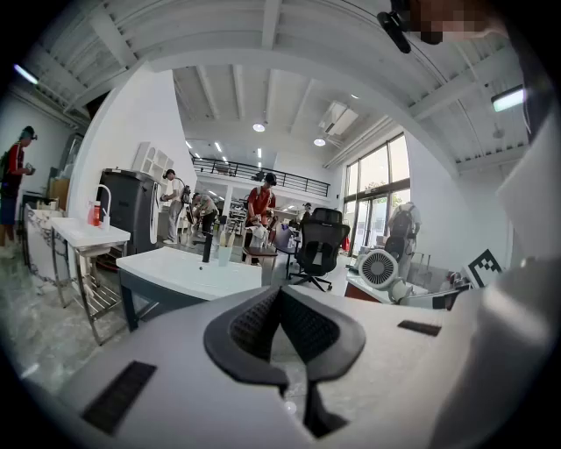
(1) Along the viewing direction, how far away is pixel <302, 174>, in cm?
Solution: 670.1 centimeters
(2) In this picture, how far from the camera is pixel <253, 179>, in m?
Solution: 6.042 meters
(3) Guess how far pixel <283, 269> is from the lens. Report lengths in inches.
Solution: 92.6 inches
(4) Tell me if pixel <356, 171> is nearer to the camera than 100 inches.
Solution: nope
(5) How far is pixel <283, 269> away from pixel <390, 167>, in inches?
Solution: 188.6 inches
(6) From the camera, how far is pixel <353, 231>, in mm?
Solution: 5088 millimeters
